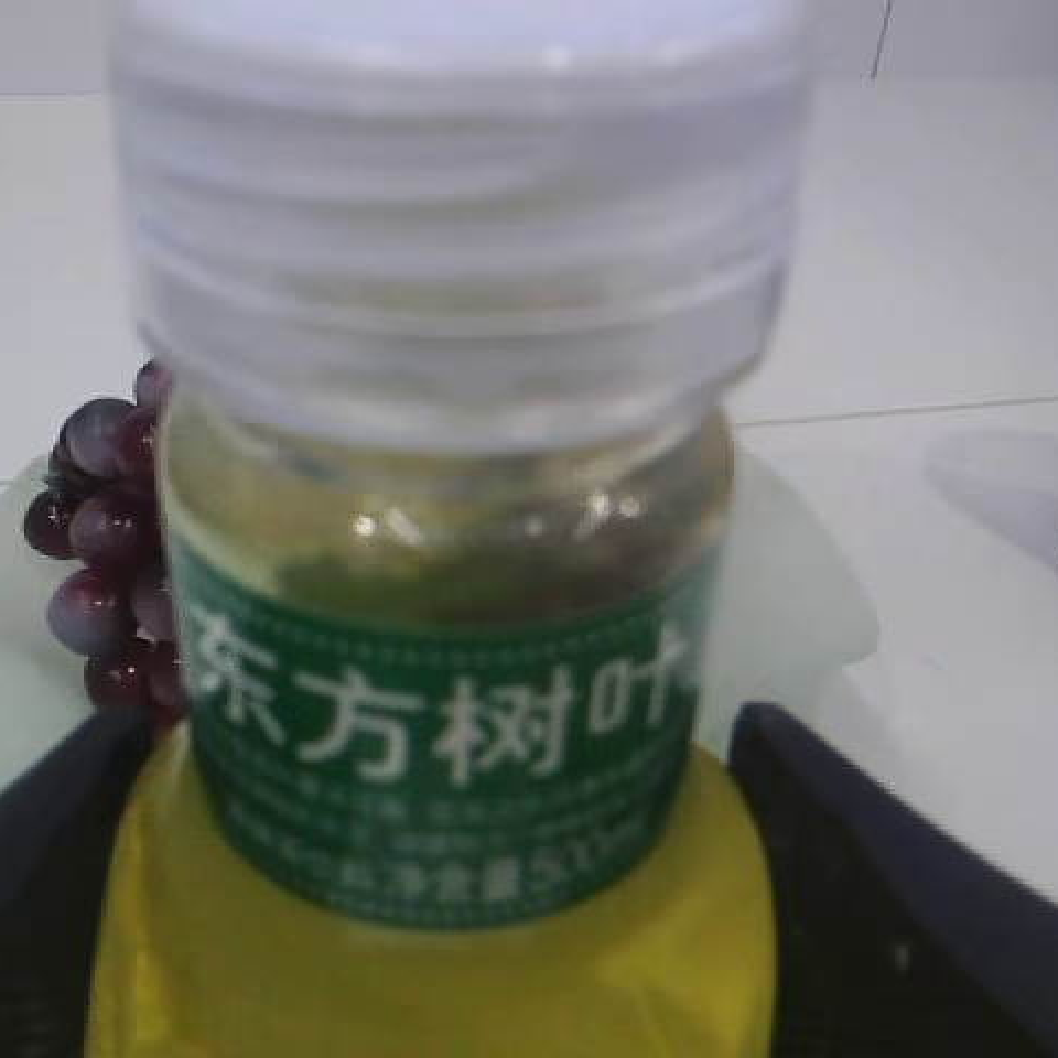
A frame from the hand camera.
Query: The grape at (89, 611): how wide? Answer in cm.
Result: 1.8 centimetres.
